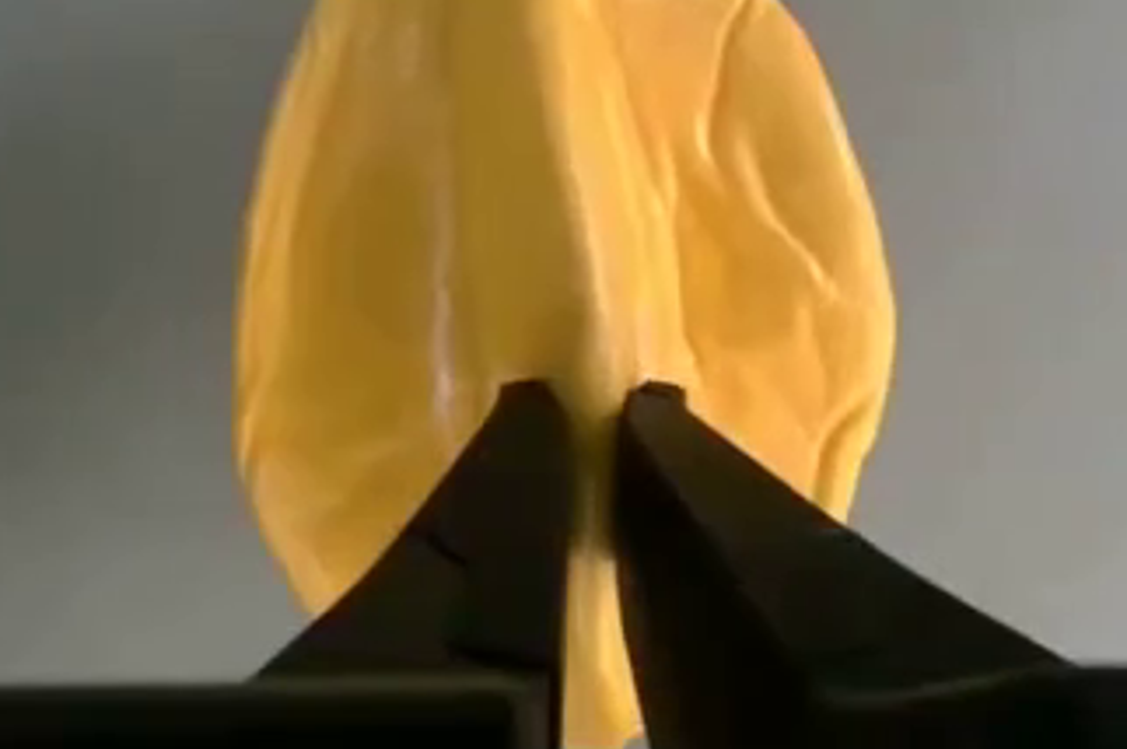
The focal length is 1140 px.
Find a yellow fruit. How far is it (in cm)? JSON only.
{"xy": [565, 232], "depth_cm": 10.4}
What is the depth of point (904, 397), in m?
0.171
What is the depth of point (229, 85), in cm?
15.1
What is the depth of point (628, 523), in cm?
9.2
